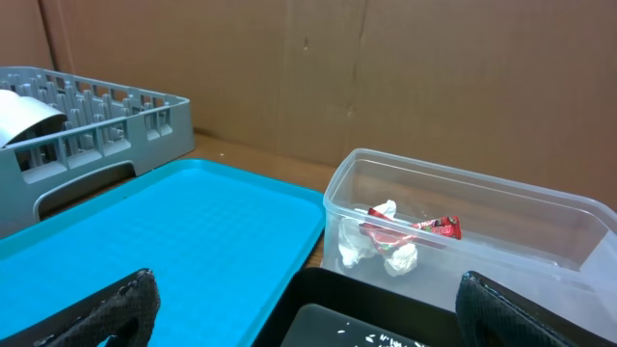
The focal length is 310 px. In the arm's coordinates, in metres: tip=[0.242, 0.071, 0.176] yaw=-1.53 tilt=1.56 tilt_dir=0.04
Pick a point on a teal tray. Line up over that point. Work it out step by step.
Teal tray: at (204, 222)
Spot straight below the gripper: below the image
Gap right in the image ≈ -0.120 m
Gap up in the image ≈ 0.289 m
Image right, in the arm's axes = (cos(yaw), sin(yaw)) = (cos(-1.53), sin(-1.53)) = (0.041, -0.999)
Image up, in the arm's axes = (-sin(yaw), cos(yaw)) = (0.999, 0.041)
Move = gap right × image right + gap up × image up = -0.120 × (0.041, -0.999) + 0.289 × (0.999, 0.041) = (0.284, 0.132) m
Goal = tip + move = (0.242, 0.071) + (0.284, 0.132) = (0.526, 0.203) m
Distance to move = √(0.284² + 0.132²) = 0.313 m
Lined up already (within 0.02 m)? 0.313 ≥ 0.02, so no
